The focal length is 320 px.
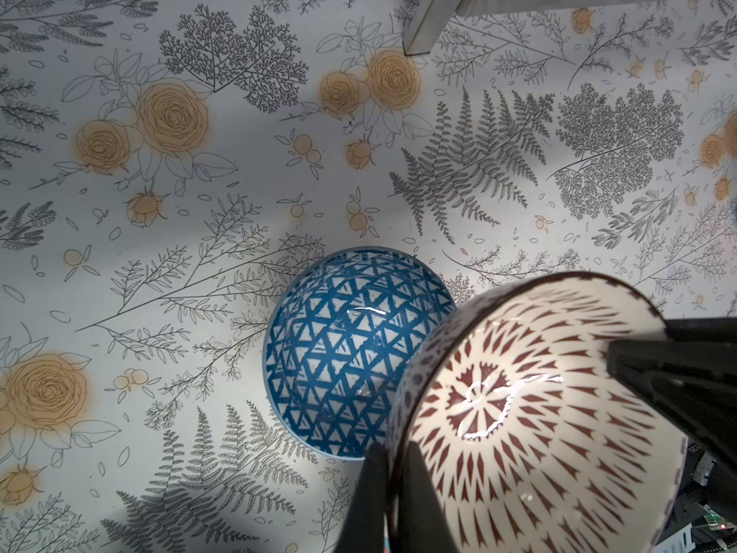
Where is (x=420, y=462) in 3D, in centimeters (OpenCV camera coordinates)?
(1.3, 4.3, 7.7)

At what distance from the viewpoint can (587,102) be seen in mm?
262

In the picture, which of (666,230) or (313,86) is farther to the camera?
(666,230)

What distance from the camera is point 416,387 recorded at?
0.081 m

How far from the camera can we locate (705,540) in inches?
12.11

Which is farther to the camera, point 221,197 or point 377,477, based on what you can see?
point 221,197

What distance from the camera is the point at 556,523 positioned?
0.122 meters

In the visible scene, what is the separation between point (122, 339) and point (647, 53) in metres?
0.468

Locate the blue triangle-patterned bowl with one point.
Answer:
(347, 347)

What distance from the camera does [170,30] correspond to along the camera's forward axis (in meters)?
0.201

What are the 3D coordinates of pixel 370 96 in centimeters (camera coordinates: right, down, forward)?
(0.2, -12.0, 22.7)

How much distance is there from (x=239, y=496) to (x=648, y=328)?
0.263 meters

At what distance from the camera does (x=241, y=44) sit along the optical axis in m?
0.209

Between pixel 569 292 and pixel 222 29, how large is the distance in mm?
243

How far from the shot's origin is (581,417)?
13.0 centimetres

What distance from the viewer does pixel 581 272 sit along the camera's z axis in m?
0.096

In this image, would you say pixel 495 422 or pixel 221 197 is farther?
pixel 221 197

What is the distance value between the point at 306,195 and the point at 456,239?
11.9 cm
